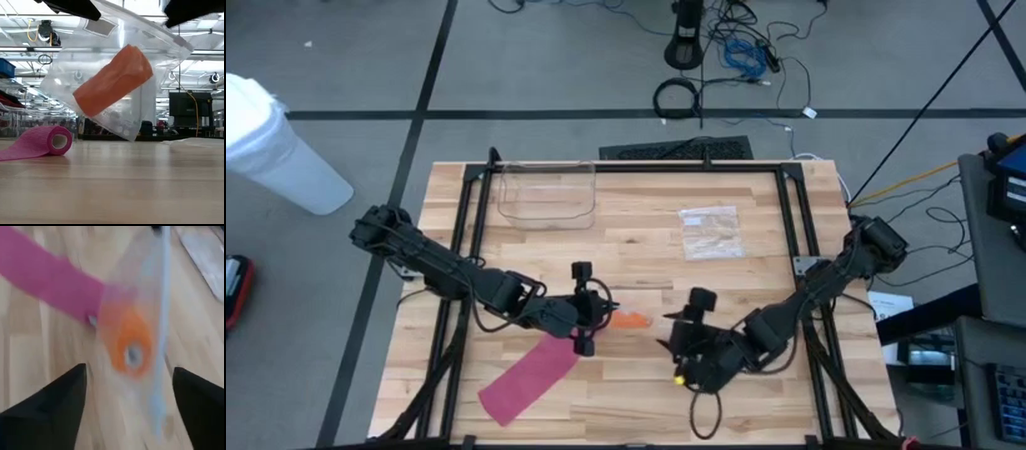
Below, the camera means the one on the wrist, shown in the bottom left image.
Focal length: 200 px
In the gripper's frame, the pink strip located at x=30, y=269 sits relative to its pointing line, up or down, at 1.8 inches up.
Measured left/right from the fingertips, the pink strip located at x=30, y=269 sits 6.0 inches to the left.
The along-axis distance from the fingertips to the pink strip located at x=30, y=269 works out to 10.7 inches.
